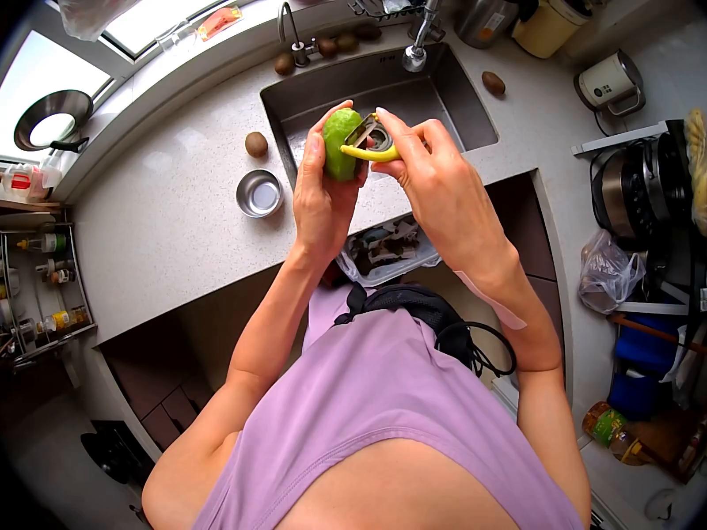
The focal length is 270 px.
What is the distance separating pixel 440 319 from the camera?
43.2cm

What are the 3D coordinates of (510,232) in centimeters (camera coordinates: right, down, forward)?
(56.4, -11.4, 85.6)

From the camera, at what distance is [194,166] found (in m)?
0.58

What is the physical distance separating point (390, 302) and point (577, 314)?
2.114ft

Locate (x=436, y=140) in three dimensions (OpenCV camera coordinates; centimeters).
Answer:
(6.2, -9.5, 18.4)

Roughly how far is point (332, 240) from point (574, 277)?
0.76m

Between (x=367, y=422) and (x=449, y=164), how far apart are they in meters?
0.23

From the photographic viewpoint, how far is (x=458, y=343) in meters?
0.42

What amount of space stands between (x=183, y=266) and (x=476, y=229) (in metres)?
0.69

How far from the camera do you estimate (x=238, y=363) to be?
0.33 meters

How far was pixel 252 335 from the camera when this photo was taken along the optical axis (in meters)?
0.32

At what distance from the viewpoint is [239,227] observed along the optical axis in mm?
603

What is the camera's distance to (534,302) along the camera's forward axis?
0.740ft

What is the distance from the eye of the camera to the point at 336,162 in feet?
0.74

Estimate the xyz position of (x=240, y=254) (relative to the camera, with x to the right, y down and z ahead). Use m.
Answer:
(-0.271, -0.023, 0.609)

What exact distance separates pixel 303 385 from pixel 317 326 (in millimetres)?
247

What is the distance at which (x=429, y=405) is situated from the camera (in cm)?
25.7

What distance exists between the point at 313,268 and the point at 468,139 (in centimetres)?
76.6
